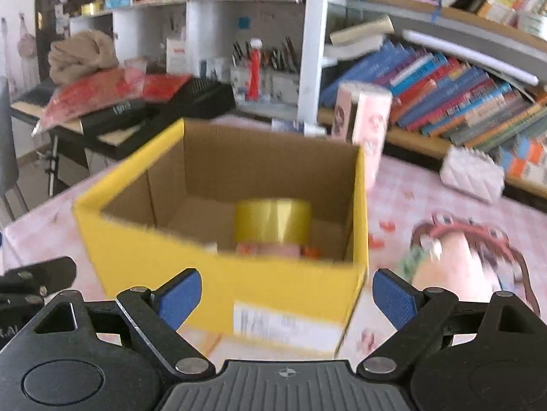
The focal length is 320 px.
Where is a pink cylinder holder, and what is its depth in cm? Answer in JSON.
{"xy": [363, 118], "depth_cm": 43.0}
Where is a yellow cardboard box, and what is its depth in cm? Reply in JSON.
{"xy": [229, 285], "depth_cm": 22.4}
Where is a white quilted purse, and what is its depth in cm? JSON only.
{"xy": [472, 174], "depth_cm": 49.8}
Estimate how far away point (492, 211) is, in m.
0.489
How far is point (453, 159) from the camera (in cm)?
52.3
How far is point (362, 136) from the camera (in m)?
0.444
